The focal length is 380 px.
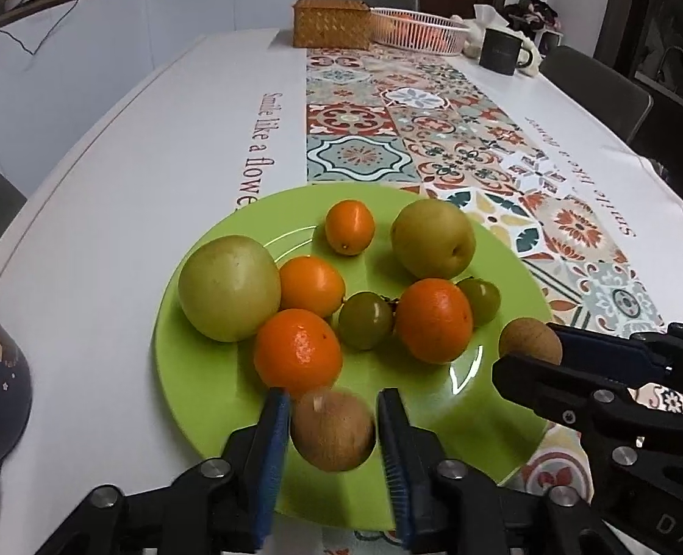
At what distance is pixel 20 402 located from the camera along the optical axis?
0.451ft

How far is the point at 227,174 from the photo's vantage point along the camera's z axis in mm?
308

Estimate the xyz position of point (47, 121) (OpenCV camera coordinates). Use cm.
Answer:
(-85.3, -48.2, 78.0)

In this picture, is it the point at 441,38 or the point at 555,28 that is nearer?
the point at 441,38

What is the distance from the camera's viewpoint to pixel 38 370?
16.7 cm

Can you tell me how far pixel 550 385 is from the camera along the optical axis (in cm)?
10.9

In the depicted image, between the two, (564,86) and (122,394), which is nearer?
(122,394)

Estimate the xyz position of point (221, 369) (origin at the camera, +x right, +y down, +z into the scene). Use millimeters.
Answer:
(-57, 43, 167)

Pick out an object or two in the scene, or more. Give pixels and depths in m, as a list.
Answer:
- brown round fruit [333,431]: 0.100 m
- patterned runner [399,134]: 0.380 m

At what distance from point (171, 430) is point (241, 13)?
1837mm

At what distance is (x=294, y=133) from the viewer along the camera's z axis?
1.203 feet

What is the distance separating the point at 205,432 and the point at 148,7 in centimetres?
191.8

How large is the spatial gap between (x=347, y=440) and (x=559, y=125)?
61.0 cm

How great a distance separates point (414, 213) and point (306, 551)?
17.8 centimetres

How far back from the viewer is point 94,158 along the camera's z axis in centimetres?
33.5

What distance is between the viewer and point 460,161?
353mm

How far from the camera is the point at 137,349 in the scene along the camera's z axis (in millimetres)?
186

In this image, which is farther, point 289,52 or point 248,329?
point 289,52
